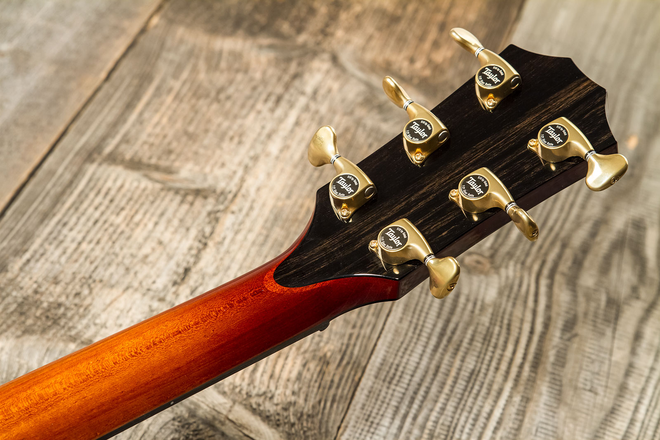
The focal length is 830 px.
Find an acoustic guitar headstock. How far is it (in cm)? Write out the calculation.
Position in the image: (456, 171)
Opposite edges: (274, 274), (604, 90)
Size in pixels = sqrt((604 - 274)^2 + (274 - 90)^2) = 378 px
Real size: about 18.5 cm
Depth = focal length * real size / size in pixels = 830 * 18.5 / 378 = 40.6 cm
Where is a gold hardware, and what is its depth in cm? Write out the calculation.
Position in the image: (577, 144)
Opposite edges: (539, 131), (620, 177)
Size in pixels = sqrt((620 - 539)^2 + (177 - 131)^2) = 93 px
Real size: about 4.3 cm
Depth = focal length * real size / size in pixels = 830 * 4.3 / 93 = 38.4 cm
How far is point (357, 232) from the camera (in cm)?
40.8
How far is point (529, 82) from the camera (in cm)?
41.8
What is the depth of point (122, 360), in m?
0.385
